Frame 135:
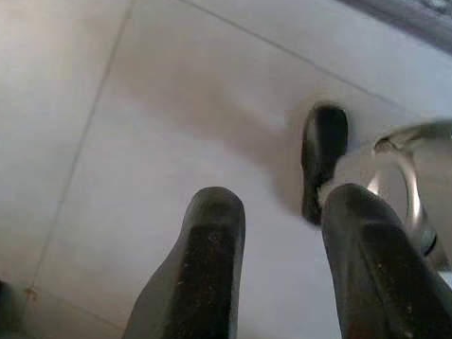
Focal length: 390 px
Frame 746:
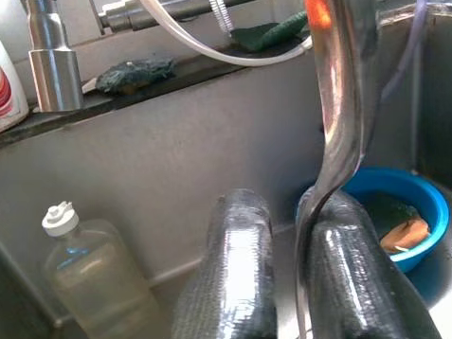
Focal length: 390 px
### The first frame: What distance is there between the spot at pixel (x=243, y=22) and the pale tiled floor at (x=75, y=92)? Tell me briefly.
Approximately 0.285 m.

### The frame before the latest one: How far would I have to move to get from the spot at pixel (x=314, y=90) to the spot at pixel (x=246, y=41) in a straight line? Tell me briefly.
0.125 m or so.

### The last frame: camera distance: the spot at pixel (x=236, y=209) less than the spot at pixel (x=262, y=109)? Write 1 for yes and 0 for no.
1

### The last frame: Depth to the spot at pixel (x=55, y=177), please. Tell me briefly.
About 0.381 m from the camera.

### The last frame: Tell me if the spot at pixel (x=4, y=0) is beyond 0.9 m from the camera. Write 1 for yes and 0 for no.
0

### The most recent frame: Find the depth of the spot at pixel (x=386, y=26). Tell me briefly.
It's about 0.416 m away.

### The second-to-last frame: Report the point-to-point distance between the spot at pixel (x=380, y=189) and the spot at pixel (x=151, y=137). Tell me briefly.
Roughly 0.428 m.

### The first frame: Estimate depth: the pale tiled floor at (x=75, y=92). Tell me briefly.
It's about 0.624 m away.

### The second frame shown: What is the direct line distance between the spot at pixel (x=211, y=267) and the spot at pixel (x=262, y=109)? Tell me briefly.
I'd say 0.363 m.

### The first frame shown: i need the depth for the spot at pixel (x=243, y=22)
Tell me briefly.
0.569 m or so.

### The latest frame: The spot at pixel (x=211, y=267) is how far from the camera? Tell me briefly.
About 0.065 m.

